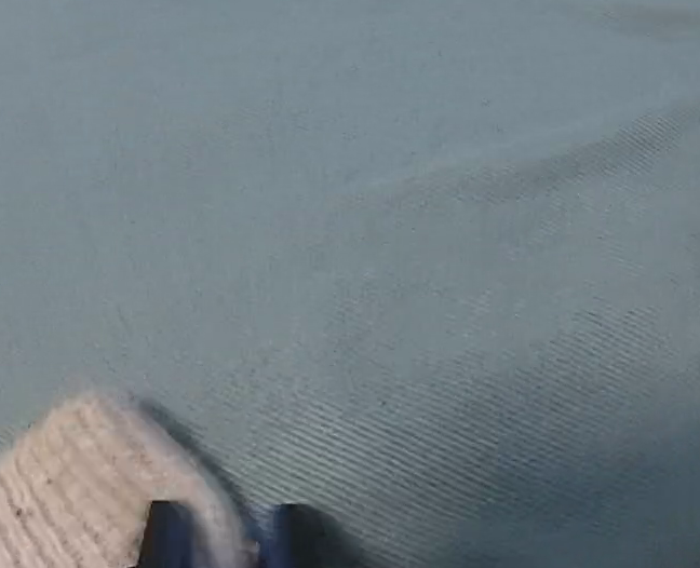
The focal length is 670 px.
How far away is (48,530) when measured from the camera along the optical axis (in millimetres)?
105

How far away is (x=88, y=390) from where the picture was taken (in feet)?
0.392

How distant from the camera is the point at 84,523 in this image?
105 millimetres

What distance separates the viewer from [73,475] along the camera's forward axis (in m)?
0.111

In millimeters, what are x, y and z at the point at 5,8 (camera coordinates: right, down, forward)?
(-106, -94, 182)

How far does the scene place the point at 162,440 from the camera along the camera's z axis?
0.378 feet

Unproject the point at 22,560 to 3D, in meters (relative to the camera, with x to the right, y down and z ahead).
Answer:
(-0.058, 0.050, 0.102)

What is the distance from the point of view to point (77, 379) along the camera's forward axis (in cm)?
12.1

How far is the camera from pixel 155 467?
112mm

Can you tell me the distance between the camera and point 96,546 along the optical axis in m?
0.102

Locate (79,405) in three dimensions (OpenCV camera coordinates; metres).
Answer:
(-0.051, 0.023, 0.118)

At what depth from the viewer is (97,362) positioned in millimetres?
122
